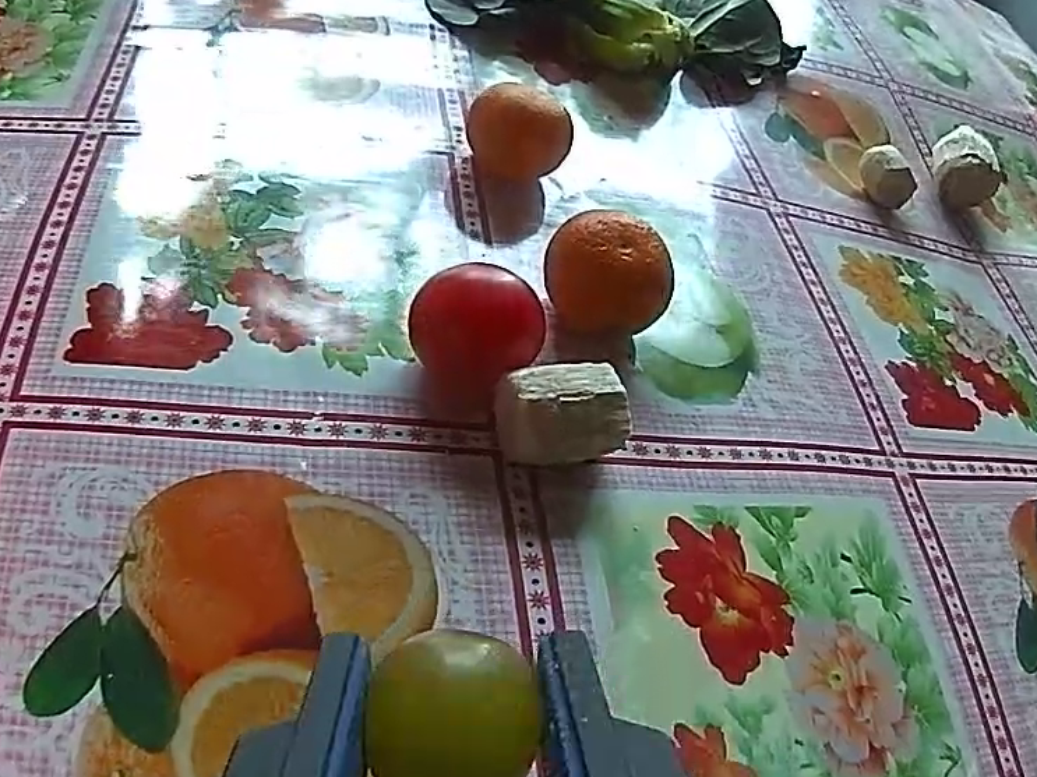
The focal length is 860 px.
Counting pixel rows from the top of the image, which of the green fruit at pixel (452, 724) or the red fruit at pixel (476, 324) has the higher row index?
the green fruit
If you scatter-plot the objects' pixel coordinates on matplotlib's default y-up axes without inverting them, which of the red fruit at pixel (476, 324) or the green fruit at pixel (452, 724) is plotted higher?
the green fruit
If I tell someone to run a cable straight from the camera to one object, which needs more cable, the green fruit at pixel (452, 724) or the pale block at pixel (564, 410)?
the pale block
